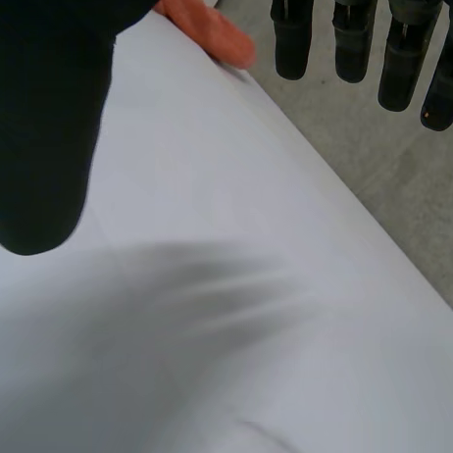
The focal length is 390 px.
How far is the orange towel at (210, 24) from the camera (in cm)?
70.6
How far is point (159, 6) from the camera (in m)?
0.64
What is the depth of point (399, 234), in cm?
66.9
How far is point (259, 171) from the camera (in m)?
0.45
